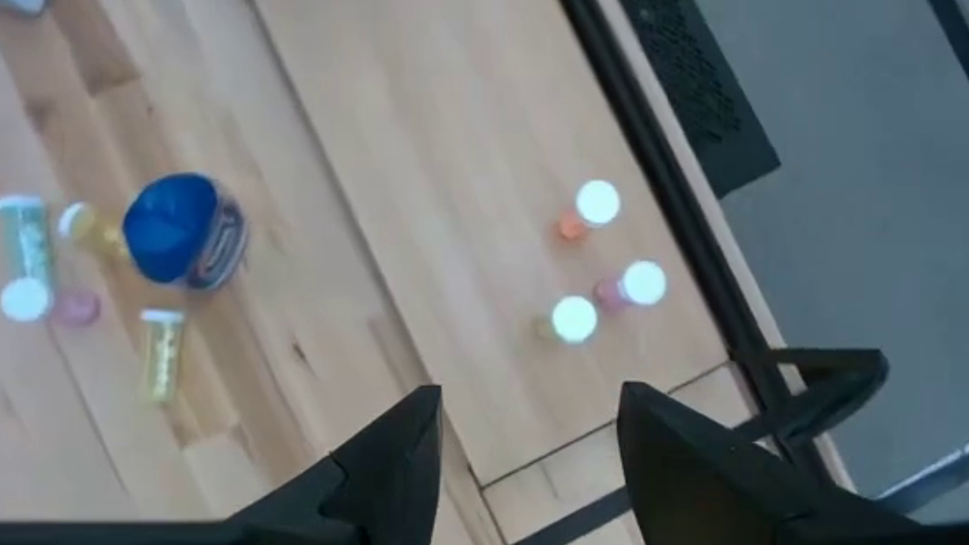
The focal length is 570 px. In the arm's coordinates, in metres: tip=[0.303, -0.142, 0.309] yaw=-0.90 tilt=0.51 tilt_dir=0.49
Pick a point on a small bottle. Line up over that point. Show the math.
Small bottle: pixel (162, 319)
Going straight down, the gripper lands at: (446, 398)
Gap right in the picture ~ -0.196 m
Gap up in the picture ~ 0.052 m
Picture right, in the arm's axes = (cos(yaw), sin(yaw)) = (cos(-0.90), sin(-0.90)) = (0.622, -0.783)
Picture up, in the arm's axes = (-sin(yaw), cos(yaw)) = (0.783, 0.622)
Move = gap right * picture right + gap up * picture up = -0.196 * (0.622, -0.783) + 0.052 * (0.783, 0.622) = (-0.081, 0.186) m
New position = tip + move = (0.303, -0.142) + (-0.081, 0.186) = (0.222, 0.044) m
Length of the move = sqrt((-0.081)**2 + 0.186**2) = 0.203 m
Already lined up (within 0.02 m)? 0.203 >= 0.02, so no
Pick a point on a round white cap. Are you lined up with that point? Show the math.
Round white cap: pixel (25, 297)
Going straight down, the gripper lands at: (446, 398)
Gap right in the picture ~ -0.259 m
Gap up in the picture ~ 0.060 m
Picture right, in the arm's axes = (cos(yaw), sin(yaw)) = (cos(-0.90), sin(-0.90)) = (0.622, -0.783)
Picture up, in the arm's axes = (-sin(yaw), cos(yaw)) = (0.783, 0.622)
Move = gap right * picture right + gap up * picture up = -0.259 * (0.622, -0.783) + 0.060 * (0.783, 0.622) = (-0.114, 0.240) m
New position = tip + move = (0.303, -0.142) + (-0.114, 0.240) = (0.189, 0.098) m
Length of the move = sqrt((-0.114)**2 + 0.240**2) = 0.266 m
Lined up (within 0.02 m)? 0.266 >= 0.02, so no
